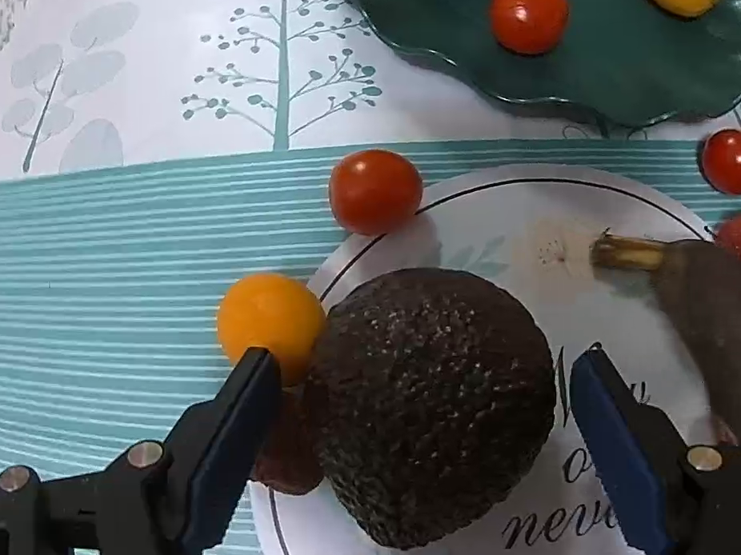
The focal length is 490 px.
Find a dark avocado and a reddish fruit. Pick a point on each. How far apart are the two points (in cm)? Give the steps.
Dark avocado: pixel (429, 398), depth ≈ 9.3 cm
Reddish fruit: pixel (375, 189), depth ≈ 14.7 cm
Offset across the image ≈ 4.8 cm
Depth offset = 14.7 - 9.3 = 5.4 cm
Total distance = √(offset across the image² + depth offset²) = √(4.8² + 5.4²) = 7.2 cm
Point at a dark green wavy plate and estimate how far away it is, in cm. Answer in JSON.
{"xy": [629, 63], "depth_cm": 19.6}
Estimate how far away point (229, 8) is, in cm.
20.6
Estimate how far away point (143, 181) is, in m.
0.17
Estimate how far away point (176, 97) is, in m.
0.18
